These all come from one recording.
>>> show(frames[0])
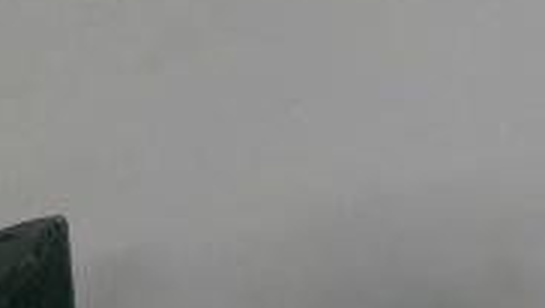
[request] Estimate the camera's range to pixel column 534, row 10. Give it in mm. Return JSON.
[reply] {"result_mm": 211}
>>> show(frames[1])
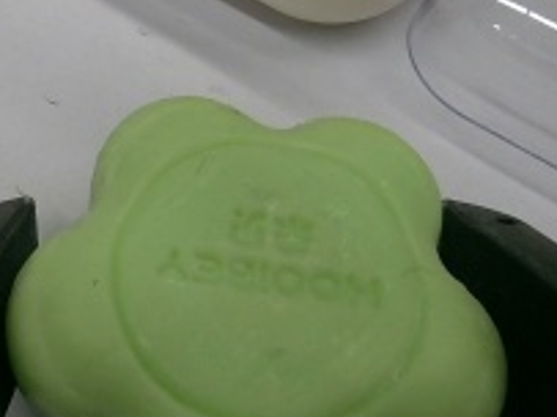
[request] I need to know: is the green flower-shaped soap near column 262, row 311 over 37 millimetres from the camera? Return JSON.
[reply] {"result": true}
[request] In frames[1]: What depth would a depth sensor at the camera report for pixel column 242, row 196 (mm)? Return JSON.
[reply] {"result_mm": 76}
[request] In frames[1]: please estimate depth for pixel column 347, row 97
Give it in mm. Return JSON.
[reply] {"result_mm": 134}
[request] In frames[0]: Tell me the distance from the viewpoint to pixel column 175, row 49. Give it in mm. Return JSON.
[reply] {"result_mm": 191}
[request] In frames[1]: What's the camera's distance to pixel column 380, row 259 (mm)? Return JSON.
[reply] {"result_mm": 66}
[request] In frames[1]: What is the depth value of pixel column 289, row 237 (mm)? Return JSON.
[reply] {"result_mm": 66}
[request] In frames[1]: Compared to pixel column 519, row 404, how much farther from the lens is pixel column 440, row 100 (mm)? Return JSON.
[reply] {"result_mm": 57}
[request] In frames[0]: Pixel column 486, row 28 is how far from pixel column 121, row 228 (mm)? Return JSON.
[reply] {"result_mm": 126}
